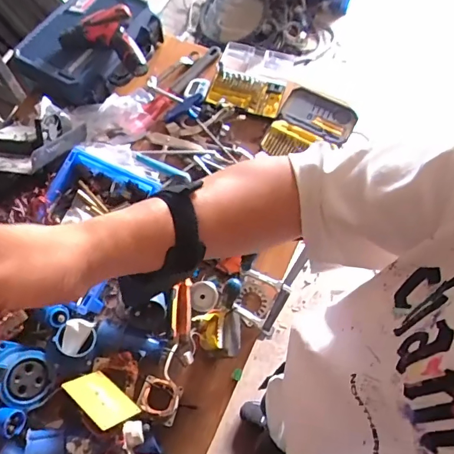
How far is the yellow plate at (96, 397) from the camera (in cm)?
72.2
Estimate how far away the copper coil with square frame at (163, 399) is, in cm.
79.2
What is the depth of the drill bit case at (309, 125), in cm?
108.4
